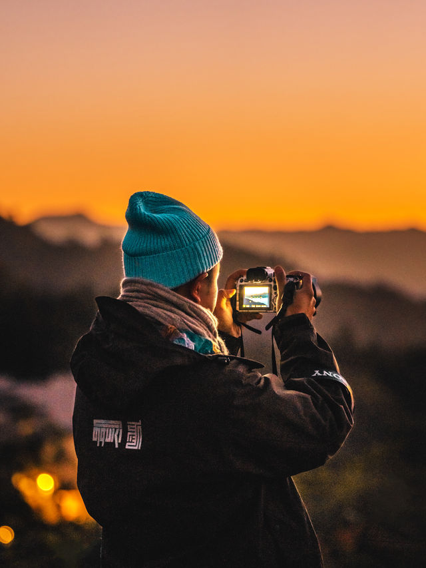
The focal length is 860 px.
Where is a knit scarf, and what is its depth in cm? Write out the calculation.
Position in the image: (174, 315)
Edges: (122, 282), (226, 349)
Apparent size = √((226 − 122)² + (349 − 282)²) = 124 px
Physical size ≈ 25.9 cm
Depth = focal length × physical size ÷ apparent size = 860 × 25.9 ÷ 124 = 179.6 cm
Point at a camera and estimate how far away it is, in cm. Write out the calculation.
Position in the image: (265, 289)
Edges: (236, 293), (317, 284)
Apparent size = √((317 − 236)² + (293 − 284)²) = 81 px
Physical size ≈ 20.1 cm
Depth = focal length × physical size ÷ apparent size = 860 × 20.1 ÷ 81 = 213.4 cm
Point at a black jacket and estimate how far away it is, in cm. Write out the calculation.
Position in the image: (201, 445)
Edges: (75, 411), (323, 463)
Apparent size = √((323 − 75)² + (463 − 411)²) = 253 px
Physical size ≈ 50.7 cm
Depth = focal length × physical size ÷ apparent size = 860 × 50.7 ÷ 253 = 172.3 cm
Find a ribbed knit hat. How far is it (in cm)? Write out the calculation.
Position in the image: (166, 240)
Edges: (126, 212), (209, 270)
Apparent size = √((209 − 126)² + (270 − 212)²) = 101 px
Physical size ≈ 21.5 cm
Depth = focal length × physical size ÷ apparent size = 860 × 21.5 ÷ 101 = 183.1 cm
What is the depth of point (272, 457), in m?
1.698
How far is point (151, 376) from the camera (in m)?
1.662
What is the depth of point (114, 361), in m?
1.705
